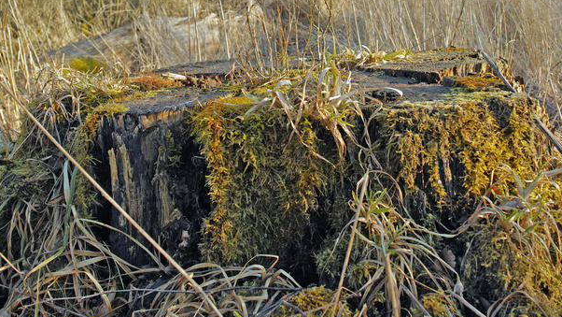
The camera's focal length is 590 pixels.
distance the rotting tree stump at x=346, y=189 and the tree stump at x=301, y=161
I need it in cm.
5.7cm.
